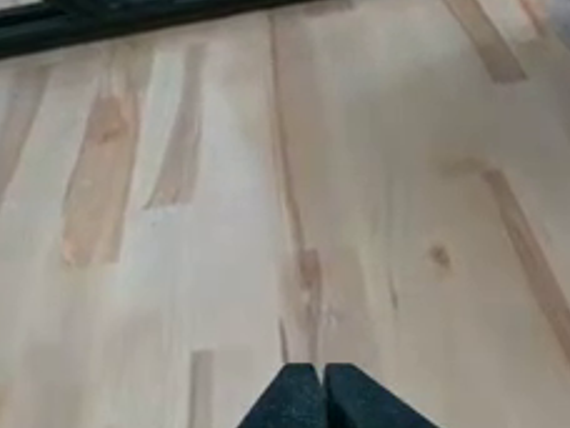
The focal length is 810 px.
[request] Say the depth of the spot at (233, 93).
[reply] Somewhere near 601 mm.
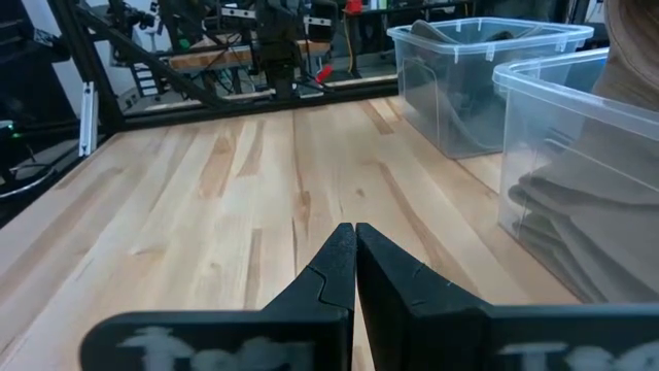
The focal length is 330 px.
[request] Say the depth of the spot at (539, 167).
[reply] Somewhere near 260 mm.
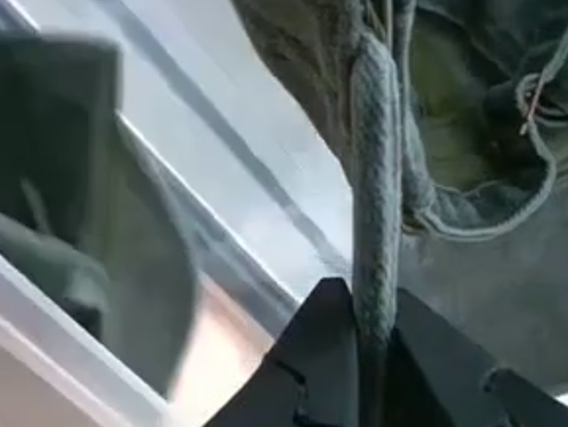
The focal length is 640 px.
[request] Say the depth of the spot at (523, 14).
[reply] Somewhere near 167 mm.
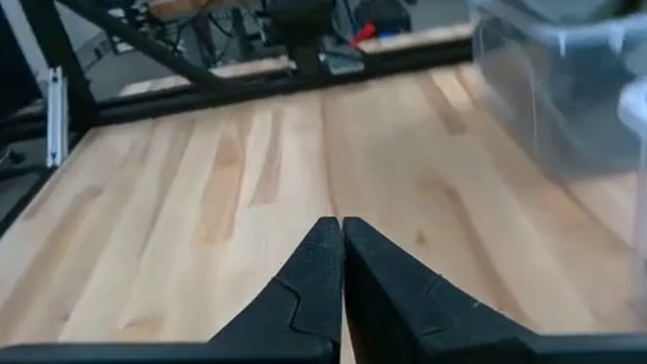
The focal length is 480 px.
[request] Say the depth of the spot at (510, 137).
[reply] Somewhere near 529 mm.
